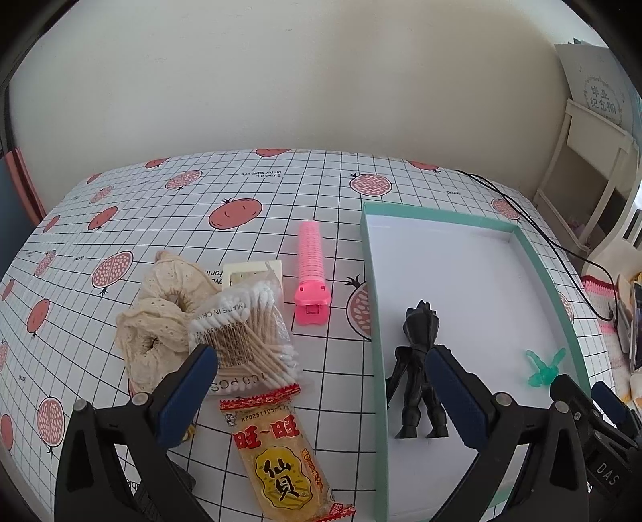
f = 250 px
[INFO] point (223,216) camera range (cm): 28
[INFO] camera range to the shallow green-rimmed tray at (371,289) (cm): 19
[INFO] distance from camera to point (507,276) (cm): 23
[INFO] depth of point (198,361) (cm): 8
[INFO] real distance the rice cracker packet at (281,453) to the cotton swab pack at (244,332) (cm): 7
